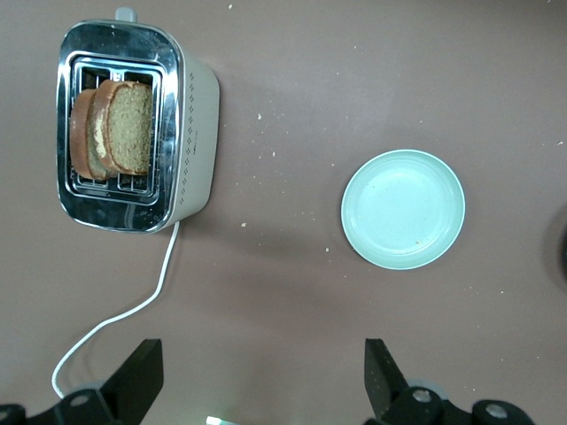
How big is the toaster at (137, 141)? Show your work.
Physical size ≈ 24.3 cm
Edge pixels: (136, 232), (139, 23)
Size in the image = √((139 - 136)² + (232 - 23)²) = 209 px
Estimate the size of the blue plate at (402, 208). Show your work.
Physical size ≈ 19.8 cm
Edge pixels: (341, 209), (464, 209)
Size in the image = 464 - 341 = 123 px
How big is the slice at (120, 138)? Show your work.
Physical size ≈ 10.0 cm
Edge pixels: (119, 172), (123, 82)
Size in the image = √((123 - 119)² + (172 - 82)²) = 90 px
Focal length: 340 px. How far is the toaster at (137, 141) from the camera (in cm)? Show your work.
Depth = focal length × physical size / size in the image = 340 × 24.3 / 209 = 39.5 cm
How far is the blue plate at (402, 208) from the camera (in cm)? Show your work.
Depth = focal length × physical size / size in the image = 340 × 19.8 / 123 = 54.7 cm
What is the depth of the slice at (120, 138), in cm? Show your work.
Depth = focal length × physical size / size in the image = 340 × 10.0 / 90 = 37.8 cm
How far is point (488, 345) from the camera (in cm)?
60.5
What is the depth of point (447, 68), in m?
0.53
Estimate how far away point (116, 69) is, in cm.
39.3
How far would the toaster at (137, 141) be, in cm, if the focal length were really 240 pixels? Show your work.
Depth = focal length × physical size / size in the image = 240 × 24.3 / 209 = 27.9 cm
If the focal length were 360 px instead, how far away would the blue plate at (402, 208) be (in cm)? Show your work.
Depth = focal length × physical size / size in the image = 360 × 19.8 / 123 = 58.0 cm
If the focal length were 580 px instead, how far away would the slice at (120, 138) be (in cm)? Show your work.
Depth = focal length × physical size / size in the image = 580 × 10.0 / 90 = 64.4 cm
